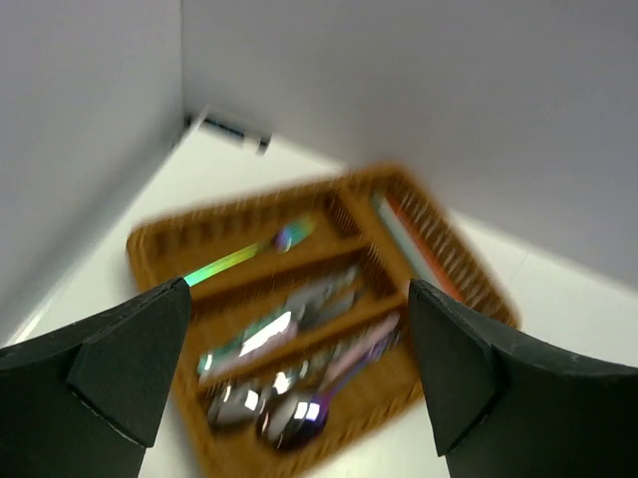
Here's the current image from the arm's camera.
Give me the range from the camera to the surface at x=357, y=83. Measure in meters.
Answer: Somewhere near 0.518 meters.
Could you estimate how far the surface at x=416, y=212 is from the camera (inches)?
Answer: The depth is 22.5 inches.
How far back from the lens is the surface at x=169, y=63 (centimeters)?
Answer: Approximately 53.2 centimeters.
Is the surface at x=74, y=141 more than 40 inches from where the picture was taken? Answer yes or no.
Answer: No
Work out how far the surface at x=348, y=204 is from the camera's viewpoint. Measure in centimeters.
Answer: Maybe 51.4 centimeters.
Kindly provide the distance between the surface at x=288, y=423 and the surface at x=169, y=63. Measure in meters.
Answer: Straight line: 0.482 meters.
